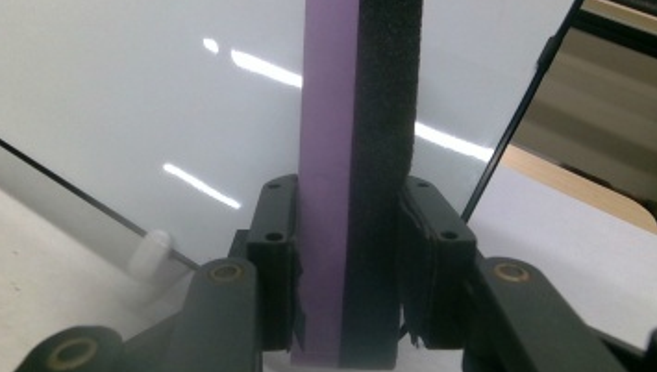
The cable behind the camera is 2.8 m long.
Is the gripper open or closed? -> Partly open, closed around an object
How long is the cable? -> The cable is 2.8 m long.
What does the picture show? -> A dark gripper holds a purple and black block in front of a glossy white panel that reflects bright lights.
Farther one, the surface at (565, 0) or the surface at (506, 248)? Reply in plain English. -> Of the surface at (565, 0) and the surface at (506, 248), the more distant from the viewpoint is the surface at (506, 248).
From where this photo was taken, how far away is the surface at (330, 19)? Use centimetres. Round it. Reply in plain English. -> In camera coordinates, the surface at (330, 19) has a depth of 11 centimetres.
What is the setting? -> It looks like an indoor spot with a glossy white, dark-edged panel over a pale surface.
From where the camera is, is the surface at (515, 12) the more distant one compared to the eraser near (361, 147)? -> yes
